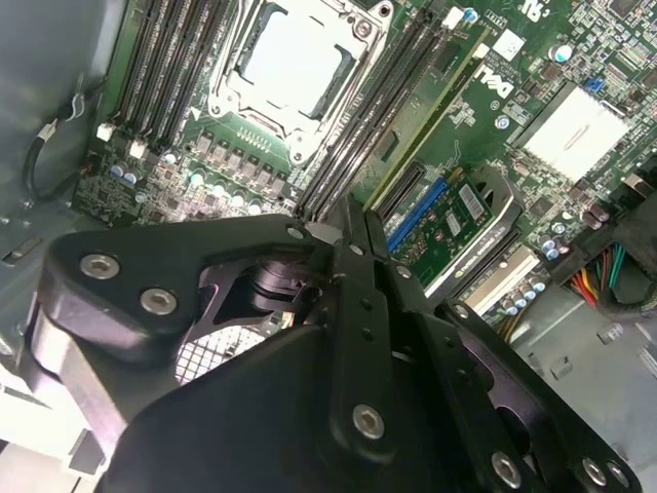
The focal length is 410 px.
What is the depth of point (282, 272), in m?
0.116
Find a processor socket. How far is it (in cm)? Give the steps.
Position in the image: (298, 59)
Opposite edges: (237, 21), (357, 91)
Size in pixels = sqrt((357 - 237)^2 + (91 - 21)^2) = 139 px
Real size ≈ 7.4 cm
Depth = focal length * real size / size in pixels = 410 * 7.4 / 139 = 21.8 cm
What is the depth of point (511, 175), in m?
0.257
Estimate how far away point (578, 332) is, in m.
0.265
